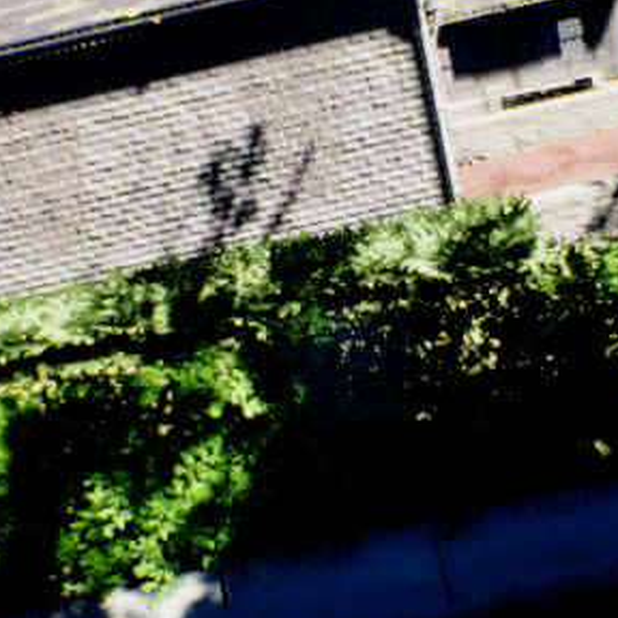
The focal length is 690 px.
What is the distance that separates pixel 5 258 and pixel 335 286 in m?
4.35

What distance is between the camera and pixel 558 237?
8731 mm

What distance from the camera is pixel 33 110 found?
8.62m

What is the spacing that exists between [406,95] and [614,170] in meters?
4.76

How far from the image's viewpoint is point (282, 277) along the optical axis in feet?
27.2

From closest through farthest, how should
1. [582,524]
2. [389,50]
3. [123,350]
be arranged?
1. [582,524]
2. [389,50]
3. [123,350]

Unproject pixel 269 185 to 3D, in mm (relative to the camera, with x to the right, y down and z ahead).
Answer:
(-483, -1619, 8771)

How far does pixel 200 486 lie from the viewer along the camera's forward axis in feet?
18.2

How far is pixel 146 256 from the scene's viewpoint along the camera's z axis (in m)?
9.17

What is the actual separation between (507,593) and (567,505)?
3.31 ft

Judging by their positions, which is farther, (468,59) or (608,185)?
(468,59)

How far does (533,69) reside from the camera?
2425 cm

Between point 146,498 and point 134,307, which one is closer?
point 146,498

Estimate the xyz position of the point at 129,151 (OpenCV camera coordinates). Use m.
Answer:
(-2.23, -2.03, 8.72)

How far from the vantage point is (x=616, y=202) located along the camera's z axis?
8.54m

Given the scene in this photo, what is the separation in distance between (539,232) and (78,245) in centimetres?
586

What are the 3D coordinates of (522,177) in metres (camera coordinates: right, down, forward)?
(3.91, -2.43, 12.02)

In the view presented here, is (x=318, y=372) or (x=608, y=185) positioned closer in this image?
(x=318, y=372)

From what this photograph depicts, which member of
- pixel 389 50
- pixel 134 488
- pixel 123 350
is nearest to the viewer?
pixel 134 488

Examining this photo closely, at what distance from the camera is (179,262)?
8.89 meters

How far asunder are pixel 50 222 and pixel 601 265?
673 centimetres

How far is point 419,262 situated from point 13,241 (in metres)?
5.23

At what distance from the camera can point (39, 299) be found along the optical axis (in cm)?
871
